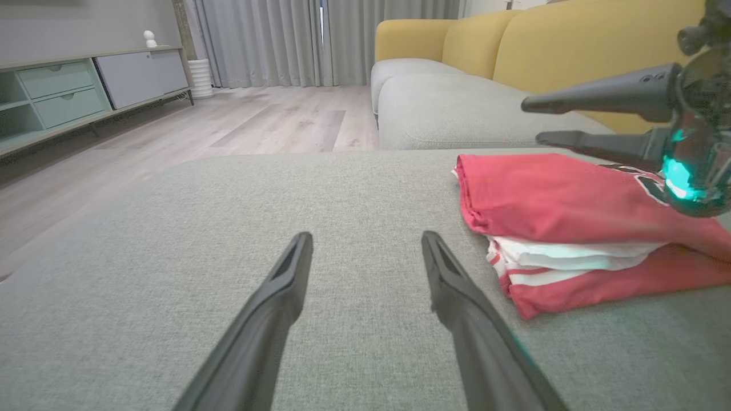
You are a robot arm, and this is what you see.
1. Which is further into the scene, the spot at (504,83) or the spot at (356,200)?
The spot at (504,83)
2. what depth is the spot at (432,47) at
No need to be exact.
Around 2.4 m
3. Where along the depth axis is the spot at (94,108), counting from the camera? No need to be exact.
Around 1.6 m
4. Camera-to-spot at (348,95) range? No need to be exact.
Around 2.9 m
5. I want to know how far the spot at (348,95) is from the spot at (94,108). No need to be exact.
Around 2.0 m
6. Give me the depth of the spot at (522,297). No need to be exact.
Around 0.2 m
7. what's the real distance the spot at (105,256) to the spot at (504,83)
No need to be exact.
Around 1.6 m
